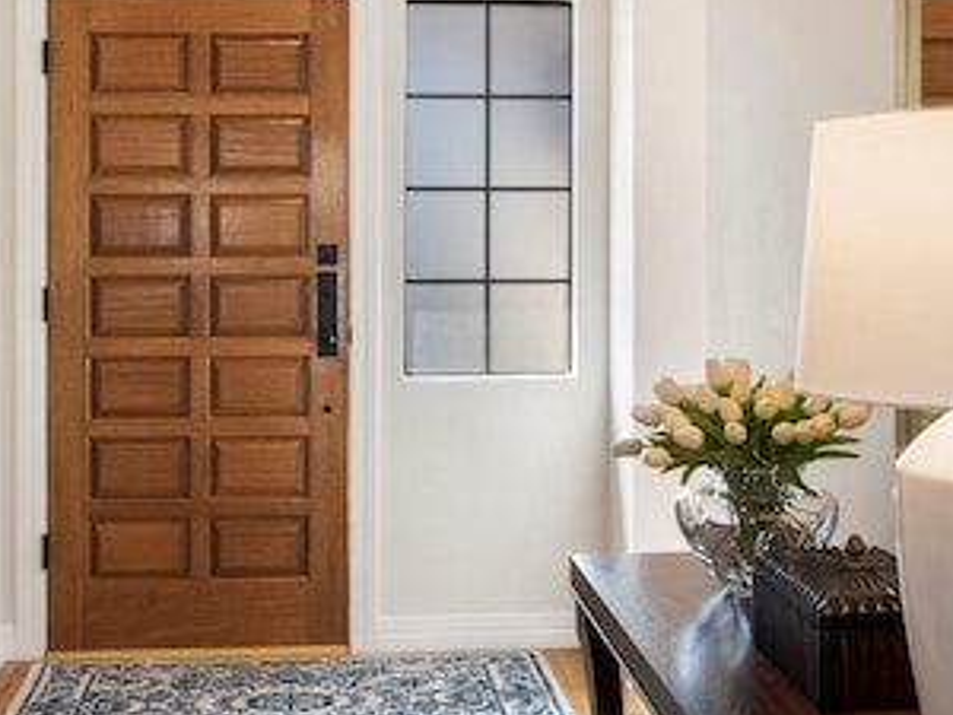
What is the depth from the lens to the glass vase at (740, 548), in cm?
177.7
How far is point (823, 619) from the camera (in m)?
1.401
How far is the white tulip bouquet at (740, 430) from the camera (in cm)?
173.9
